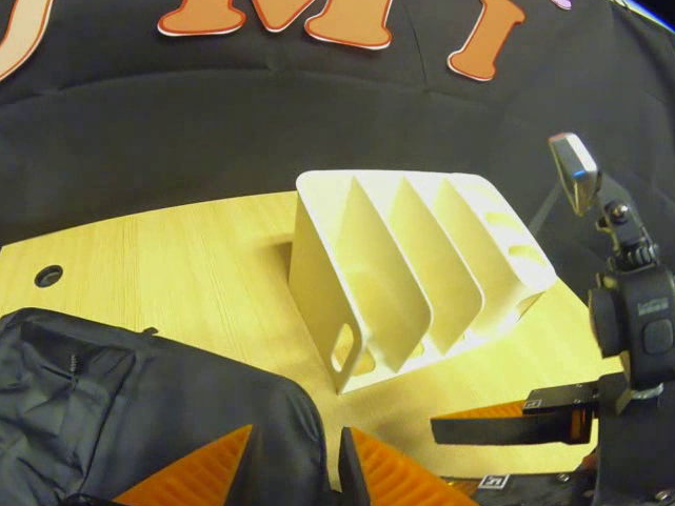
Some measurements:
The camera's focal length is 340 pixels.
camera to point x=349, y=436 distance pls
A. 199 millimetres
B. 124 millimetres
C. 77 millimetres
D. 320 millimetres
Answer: B
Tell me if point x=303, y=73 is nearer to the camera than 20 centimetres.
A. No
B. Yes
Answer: A
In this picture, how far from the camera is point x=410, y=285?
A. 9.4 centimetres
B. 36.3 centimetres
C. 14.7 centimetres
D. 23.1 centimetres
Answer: B
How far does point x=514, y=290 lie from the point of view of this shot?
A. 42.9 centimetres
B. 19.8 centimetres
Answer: A
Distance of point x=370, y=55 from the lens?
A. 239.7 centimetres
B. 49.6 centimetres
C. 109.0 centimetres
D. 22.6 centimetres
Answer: B
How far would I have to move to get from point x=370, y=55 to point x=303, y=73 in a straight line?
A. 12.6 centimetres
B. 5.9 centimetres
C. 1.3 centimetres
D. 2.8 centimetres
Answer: A
